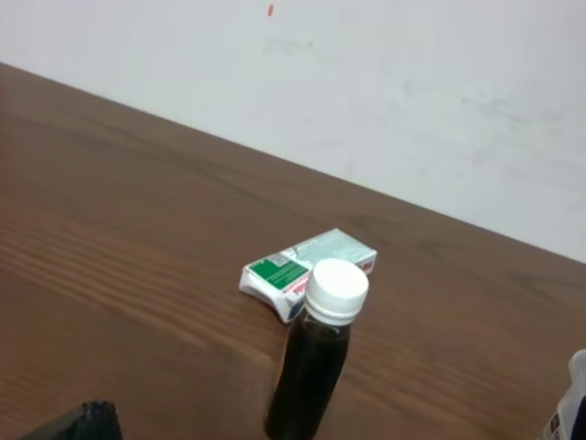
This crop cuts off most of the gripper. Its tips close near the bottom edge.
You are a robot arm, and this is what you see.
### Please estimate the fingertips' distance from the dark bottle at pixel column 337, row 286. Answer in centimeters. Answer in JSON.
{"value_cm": 13.7}

